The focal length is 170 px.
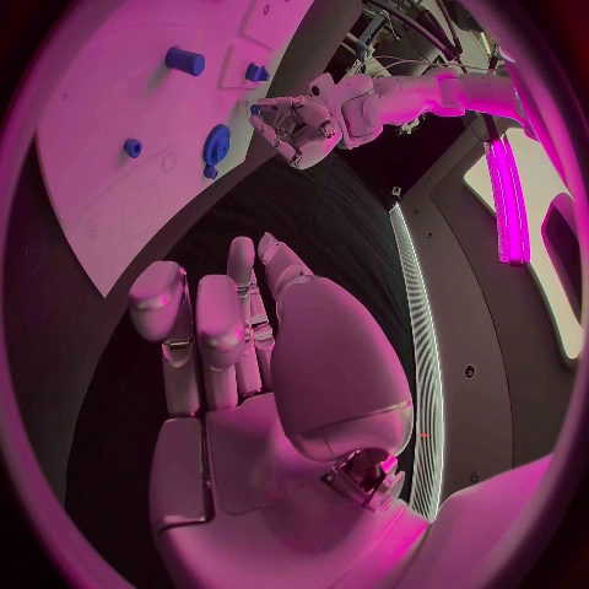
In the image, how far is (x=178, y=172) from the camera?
186 mm

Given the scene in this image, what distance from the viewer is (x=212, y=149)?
21.5 centimetres

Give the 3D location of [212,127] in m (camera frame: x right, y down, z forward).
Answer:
(-0.122, -0.210, 0.192)

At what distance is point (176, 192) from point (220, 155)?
0.300 feet

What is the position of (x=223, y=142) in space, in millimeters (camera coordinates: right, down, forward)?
(-112, -203, 221)

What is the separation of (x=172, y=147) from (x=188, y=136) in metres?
0.028

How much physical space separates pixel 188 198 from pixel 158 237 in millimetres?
77

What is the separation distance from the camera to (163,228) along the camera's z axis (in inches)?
9.21

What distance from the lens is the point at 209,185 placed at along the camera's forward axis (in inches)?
12.43

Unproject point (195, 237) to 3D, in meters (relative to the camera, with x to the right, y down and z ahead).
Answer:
(-0.218, -0.103, 0.334)

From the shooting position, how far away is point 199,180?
0.813ft

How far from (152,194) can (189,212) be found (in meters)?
0.148

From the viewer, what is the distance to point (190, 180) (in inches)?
8.84

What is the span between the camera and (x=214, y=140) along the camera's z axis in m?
0.204

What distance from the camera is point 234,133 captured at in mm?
258

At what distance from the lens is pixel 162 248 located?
0.253m

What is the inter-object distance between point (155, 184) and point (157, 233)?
0.088 metres

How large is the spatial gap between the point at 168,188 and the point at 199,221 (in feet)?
0.555
